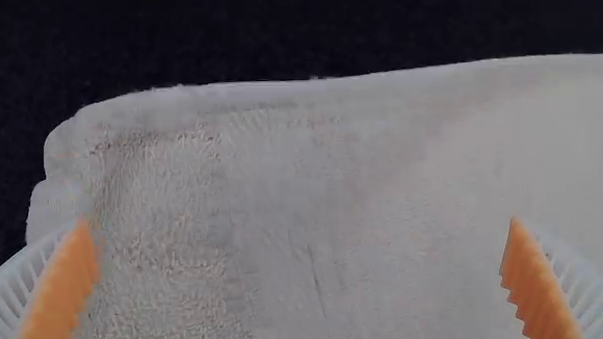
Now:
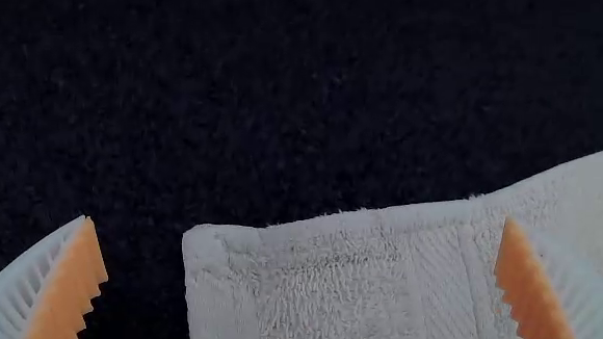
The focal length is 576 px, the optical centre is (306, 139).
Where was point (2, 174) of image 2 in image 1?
out of view
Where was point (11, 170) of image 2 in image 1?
out of view
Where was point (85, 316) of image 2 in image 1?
out of view
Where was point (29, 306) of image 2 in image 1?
on the gripper
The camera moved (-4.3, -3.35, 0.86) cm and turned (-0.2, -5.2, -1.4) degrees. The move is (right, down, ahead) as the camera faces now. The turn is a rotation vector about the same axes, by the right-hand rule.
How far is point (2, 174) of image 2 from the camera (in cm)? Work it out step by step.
Match in image 1: out of view, so can't triangulate
Depth ≈ 14.0 cm
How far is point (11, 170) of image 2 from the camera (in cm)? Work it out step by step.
Match in image 1: out of view, so can't triangulate
Depth ≈ 14.2 cm
